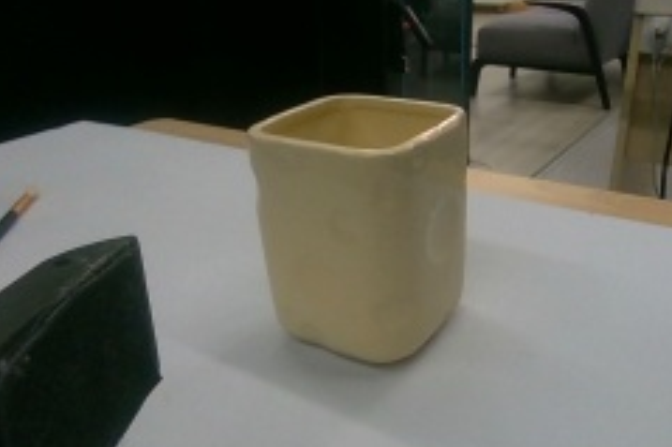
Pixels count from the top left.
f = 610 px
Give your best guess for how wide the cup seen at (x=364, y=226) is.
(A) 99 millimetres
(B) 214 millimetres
(A) 99 millimetres
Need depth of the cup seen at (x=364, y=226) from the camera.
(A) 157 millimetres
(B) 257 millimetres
(B) 257 millimetres
